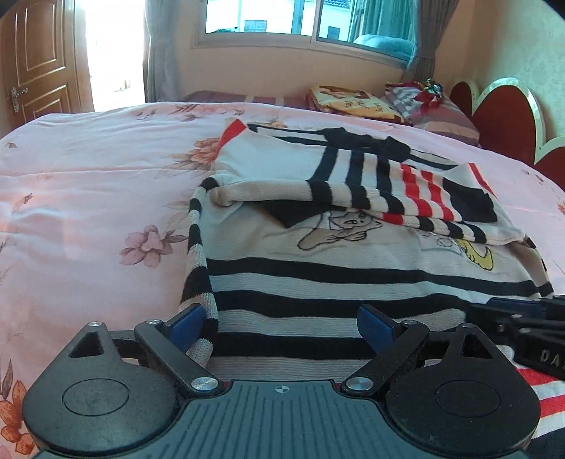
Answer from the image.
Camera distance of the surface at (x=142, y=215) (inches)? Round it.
10 inches
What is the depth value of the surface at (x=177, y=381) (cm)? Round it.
6 centimeters
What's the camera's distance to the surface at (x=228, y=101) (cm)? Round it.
150 centimeters
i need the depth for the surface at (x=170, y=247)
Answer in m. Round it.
0.22 meters
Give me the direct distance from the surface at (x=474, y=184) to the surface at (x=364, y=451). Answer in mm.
434 millimeters
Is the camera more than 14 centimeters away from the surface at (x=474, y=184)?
Yep
